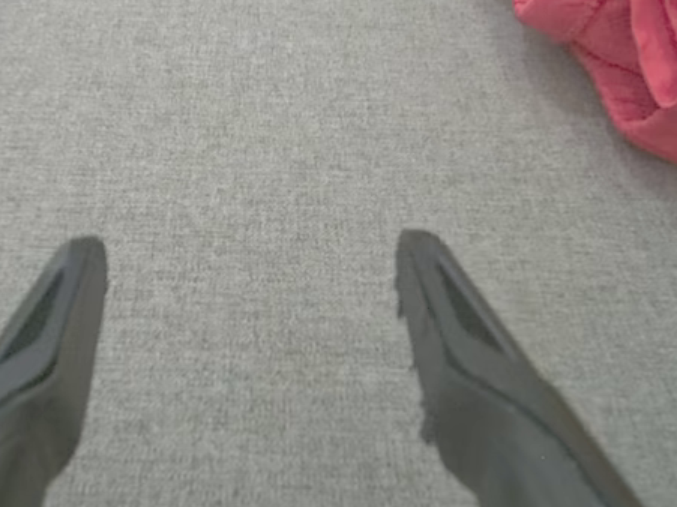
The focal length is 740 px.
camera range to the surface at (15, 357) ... 78 mm
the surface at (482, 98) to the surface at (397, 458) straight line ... 115 mm
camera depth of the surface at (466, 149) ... 208 mm
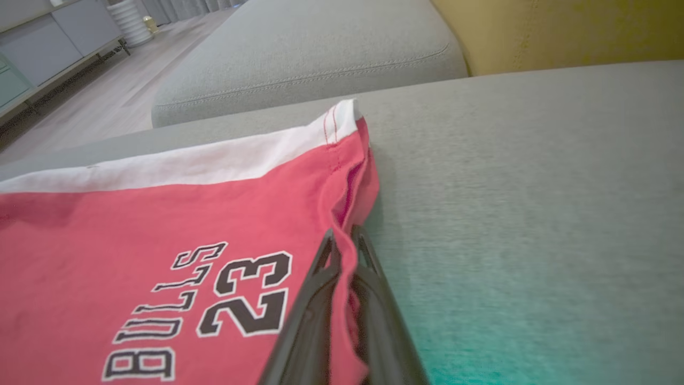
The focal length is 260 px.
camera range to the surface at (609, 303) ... 90 mm
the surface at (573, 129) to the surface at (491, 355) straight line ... 148 mm
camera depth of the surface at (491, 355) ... 86 mm
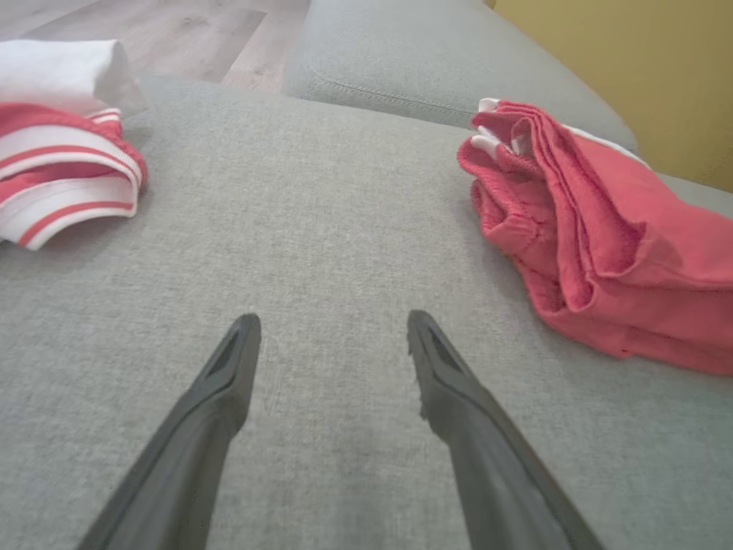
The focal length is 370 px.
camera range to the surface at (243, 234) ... 183 mm
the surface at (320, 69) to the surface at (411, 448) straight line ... 520 mm
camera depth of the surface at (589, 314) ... 157 mm
